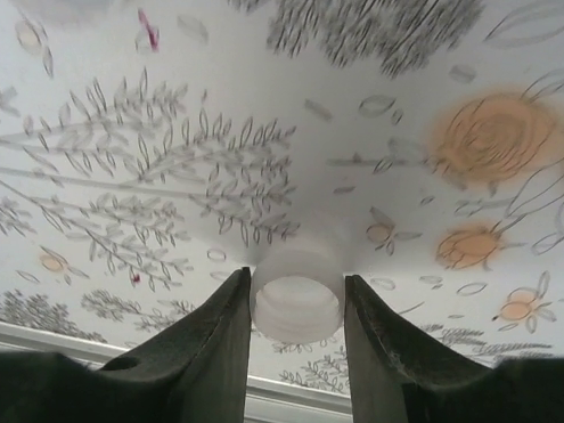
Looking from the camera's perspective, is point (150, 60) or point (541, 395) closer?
point (541, 395)

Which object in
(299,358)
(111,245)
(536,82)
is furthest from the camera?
(299,358)

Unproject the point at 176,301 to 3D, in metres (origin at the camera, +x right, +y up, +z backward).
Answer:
(-0.041, -0.035, -0.173)

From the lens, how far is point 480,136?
0.390 ft

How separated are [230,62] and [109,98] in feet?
0.117

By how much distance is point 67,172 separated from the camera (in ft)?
0.461

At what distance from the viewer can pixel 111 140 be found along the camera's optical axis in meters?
0.132

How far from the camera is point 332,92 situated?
0.116 meters

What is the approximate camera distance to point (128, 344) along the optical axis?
0.637 ft

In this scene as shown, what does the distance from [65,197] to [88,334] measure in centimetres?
7.4

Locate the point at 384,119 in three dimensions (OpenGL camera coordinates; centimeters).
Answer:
(2.7, 2.5, -11.9)

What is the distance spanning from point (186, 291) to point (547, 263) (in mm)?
127

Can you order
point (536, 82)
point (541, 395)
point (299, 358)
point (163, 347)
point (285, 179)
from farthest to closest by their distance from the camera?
1. point (299, 358)
2. point (285, 179)
3. point (536, 82)
4. point (163, 347)
5. point (541, 395)

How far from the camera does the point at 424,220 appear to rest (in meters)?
0.138

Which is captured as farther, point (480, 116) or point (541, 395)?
point (480, 116)

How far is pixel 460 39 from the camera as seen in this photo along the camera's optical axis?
10.4 cm

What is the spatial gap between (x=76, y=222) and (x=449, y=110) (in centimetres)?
12.2

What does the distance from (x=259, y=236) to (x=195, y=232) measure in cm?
2.1

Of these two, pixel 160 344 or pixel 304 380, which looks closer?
pixel 160 344

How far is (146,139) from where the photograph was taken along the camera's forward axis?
5.14 inches

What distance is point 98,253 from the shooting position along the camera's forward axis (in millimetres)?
161

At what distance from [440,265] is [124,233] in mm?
107

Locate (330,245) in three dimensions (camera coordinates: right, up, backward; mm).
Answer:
(16, -11, -148)
